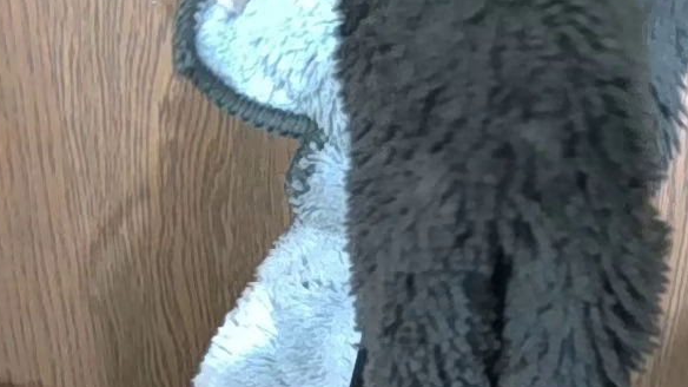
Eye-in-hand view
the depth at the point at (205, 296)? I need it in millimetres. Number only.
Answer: 445
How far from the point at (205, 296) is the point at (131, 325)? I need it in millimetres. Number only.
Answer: 53
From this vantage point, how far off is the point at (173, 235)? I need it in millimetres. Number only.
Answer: 437
